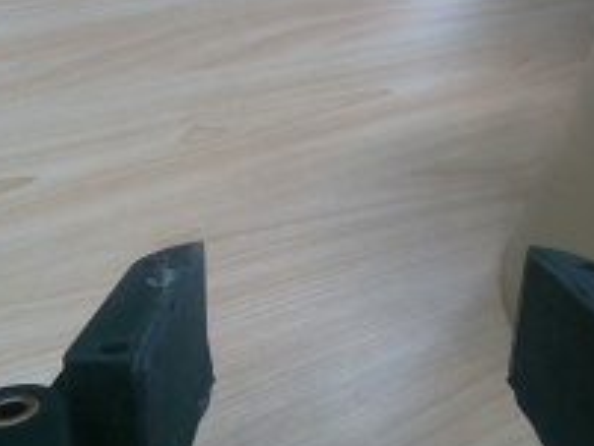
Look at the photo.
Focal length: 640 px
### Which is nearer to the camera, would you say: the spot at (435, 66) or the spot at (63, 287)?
Looks like the spot at (63, 287).

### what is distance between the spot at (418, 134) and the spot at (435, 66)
Estimated: 0.064 m.

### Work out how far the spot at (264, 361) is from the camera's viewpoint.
It's 0.214 m away.

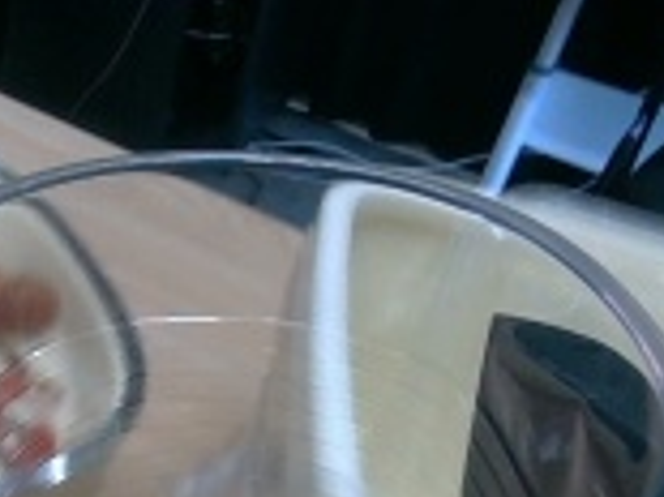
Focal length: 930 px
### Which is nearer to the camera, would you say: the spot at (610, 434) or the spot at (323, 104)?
Looks like the spot at (610, 434).

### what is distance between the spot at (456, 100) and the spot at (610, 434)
Estimated: 2.185 m.

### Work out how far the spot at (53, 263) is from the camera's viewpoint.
It's 0.117 m away.

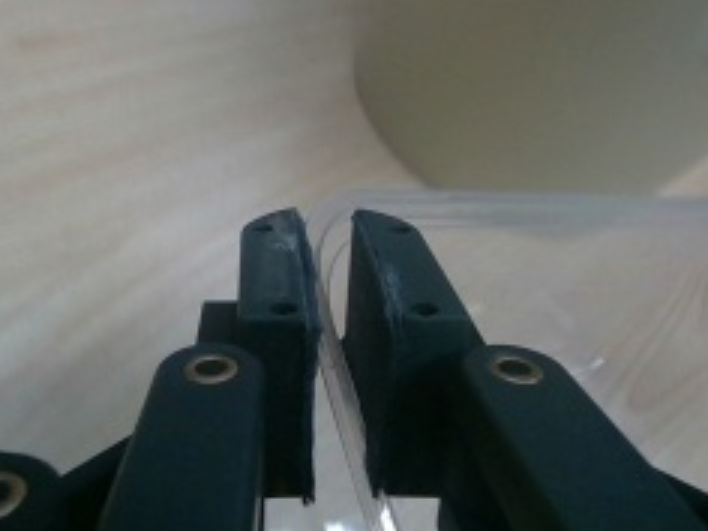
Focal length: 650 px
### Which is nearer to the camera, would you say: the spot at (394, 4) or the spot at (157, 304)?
Looks like the spot at (157, 304).

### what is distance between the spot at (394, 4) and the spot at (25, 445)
Estimated: 0.191 m.

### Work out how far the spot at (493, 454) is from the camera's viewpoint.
It's 0.067 m away.

